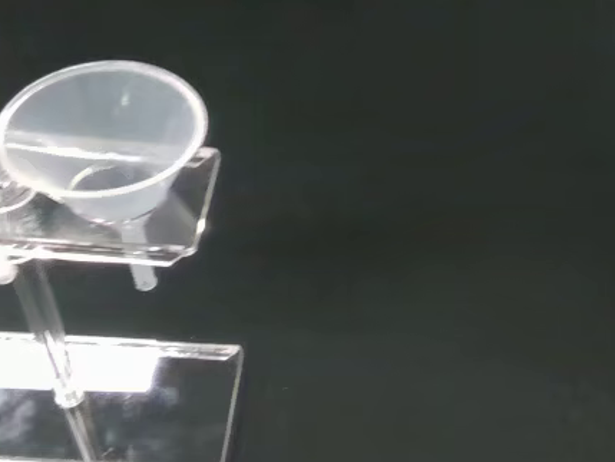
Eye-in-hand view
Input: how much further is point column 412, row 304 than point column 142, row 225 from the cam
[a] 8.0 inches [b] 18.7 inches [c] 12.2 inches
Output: a
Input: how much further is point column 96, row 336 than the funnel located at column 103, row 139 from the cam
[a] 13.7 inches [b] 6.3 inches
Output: b
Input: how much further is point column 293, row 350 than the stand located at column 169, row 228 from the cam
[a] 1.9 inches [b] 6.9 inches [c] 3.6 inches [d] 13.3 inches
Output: b
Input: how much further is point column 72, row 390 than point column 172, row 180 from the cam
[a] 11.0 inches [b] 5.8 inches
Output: b
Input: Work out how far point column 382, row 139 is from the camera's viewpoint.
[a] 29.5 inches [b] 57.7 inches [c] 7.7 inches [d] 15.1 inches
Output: a
